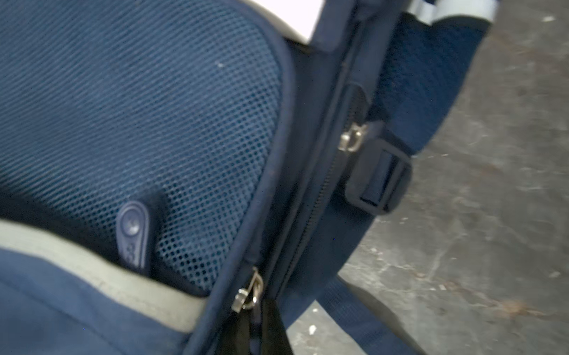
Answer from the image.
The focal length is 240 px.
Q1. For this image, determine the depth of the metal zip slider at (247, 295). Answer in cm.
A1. 8 centimeters

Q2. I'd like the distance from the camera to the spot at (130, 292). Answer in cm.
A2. 6 centimeters

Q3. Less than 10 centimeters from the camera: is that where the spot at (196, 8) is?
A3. yes

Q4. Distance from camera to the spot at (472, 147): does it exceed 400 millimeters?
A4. no

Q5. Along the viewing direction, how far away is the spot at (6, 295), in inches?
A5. 3 inches

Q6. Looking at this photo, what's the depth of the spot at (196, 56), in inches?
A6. 3 inches

